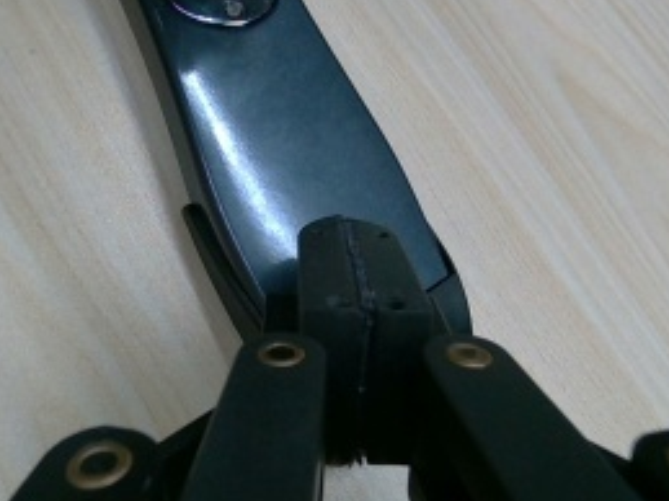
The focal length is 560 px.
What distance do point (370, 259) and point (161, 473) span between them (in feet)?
0.148

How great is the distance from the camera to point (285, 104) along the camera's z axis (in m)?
0.125

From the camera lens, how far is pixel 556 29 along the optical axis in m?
0.196

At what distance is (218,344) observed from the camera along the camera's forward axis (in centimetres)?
11.8

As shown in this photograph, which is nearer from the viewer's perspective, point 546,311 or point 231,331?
point 231,331

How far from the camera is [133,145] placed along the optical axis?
4.88 inches

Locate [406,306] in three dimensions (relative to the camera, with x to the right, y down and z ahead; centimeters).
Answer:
(1.0, 0.8, 7.8)

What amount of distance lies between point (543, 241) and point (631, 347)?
1.48 inches

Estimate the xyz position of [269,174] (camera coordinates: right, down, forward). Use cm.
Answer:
(-1.2, -1.4, 10.2)

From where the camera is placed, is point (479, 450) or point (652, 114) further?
point (652, 114)

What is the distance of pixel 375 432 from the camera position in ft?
0.260

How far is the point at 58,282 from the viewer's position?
10.9 centimetres

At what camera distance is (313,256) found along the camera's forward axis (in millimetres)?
90

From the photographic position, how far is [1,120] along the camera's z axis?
0.114m

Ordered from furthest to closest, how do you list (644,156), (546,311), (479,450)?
1. (644,156)
2. (546,311)
3. (479,450)

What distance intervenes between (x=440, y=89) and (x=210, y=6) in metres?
0.073

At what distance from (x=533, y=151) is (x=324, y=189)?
0.094 m

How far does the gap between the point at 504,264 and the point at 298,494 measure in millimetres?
116

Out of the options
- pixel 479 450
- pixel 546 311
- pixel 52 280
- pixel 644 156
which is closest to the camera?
pixel 479 450

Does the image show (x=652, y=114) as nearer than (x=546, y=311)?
No

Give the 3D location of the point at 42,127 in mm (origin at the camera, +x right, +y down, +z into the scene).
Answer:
(-64, -27, 117)

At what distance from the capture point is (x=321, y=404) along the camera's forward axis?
0.062 meters

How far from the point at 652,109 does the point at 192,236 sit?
0.169 metres
